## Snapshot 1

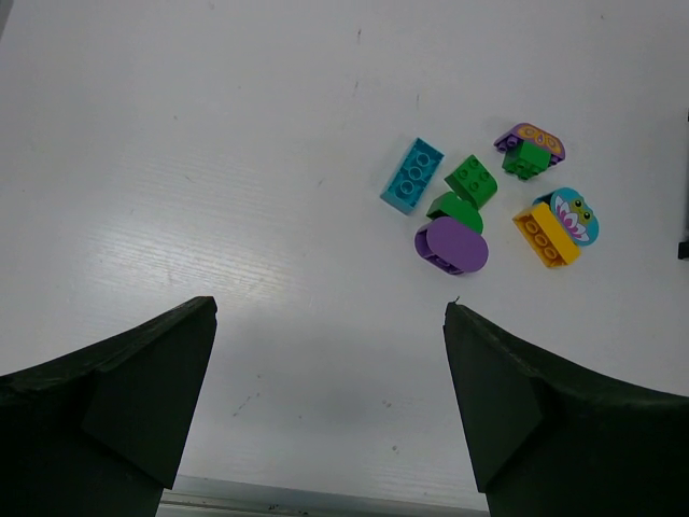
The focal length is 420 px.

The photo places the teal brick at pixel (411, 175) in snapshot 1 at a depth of 15.8 in.
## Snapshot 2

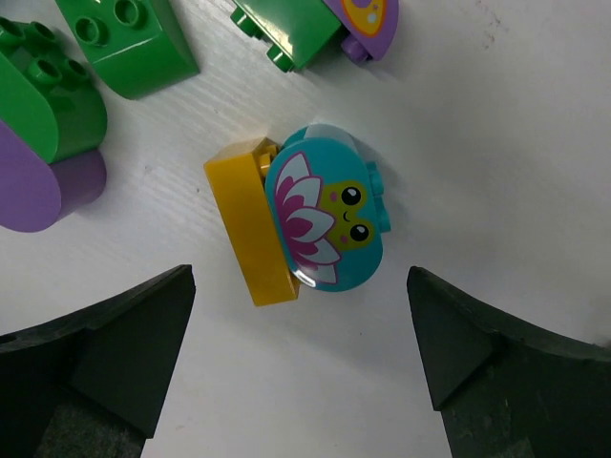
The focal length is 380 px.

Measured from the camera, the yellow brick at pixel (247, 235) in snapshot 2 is 5.7 in away.
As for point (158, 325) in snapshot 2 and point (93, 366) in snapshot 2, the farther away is point (158, 325) in snapshot 2.
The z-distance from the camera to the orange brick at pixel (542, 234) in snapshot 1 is 16.2 in.
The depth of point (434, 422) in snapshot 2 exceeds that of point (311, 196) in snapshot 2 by 3.4 in.
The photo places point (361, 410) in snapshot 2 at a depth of 8.7 in.
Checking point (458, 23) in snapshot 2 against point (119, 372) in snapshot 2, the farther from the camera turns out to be point (458, 23) in snapshot 2.
